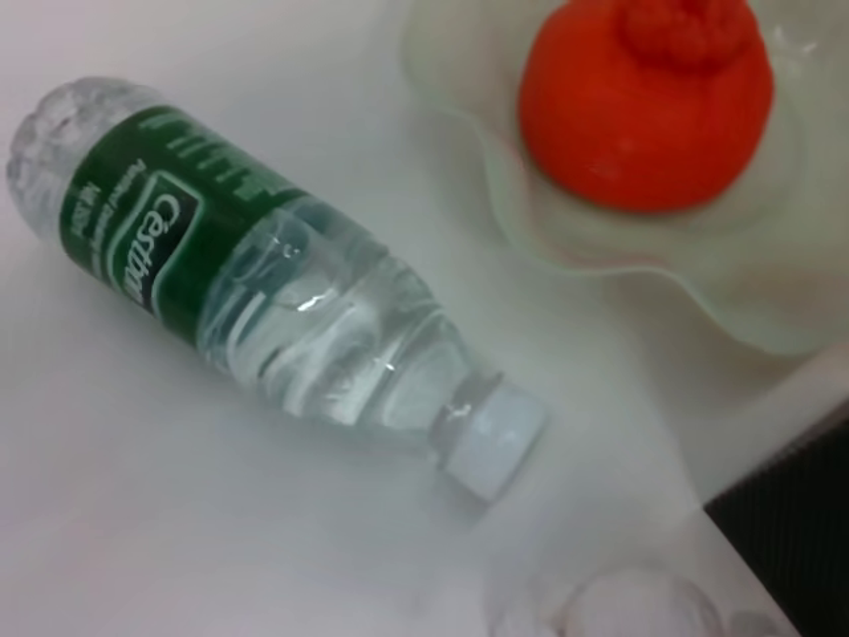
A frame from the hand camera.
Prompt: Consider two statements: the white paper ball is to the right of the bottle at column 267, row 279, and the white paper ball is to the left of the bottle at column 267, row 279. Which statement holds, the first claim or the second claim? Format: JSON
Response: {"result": "the first claim"}

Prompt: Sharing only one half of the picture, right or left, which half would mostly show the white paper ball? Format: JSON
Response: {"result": "right"}

